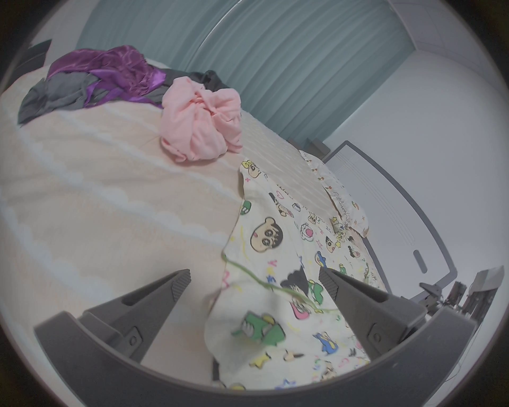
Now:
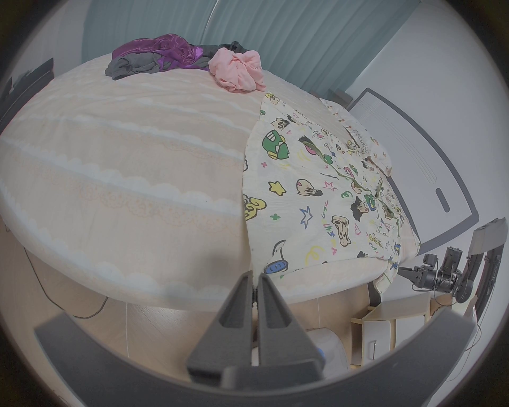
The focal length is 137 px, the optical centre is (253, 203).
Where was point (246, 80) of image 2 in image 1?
[208, 143]
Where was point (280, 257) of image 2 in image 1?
out of view
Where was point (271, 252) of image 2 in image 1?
out of view
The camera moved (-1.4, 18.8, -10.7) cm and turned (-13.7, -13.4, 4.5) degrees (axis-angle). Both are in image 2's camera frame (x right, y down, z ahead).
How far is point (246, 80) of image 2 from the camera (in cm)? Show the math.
In image 1: (208, 143)
Lens distortion: too large to triangulate
Depth by eye ≈ 27.4 cm
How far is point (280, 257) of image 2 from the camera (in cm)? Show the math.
In image 1: out of view, so can't triangulate
Depth by eye ≈ 11.4 cm
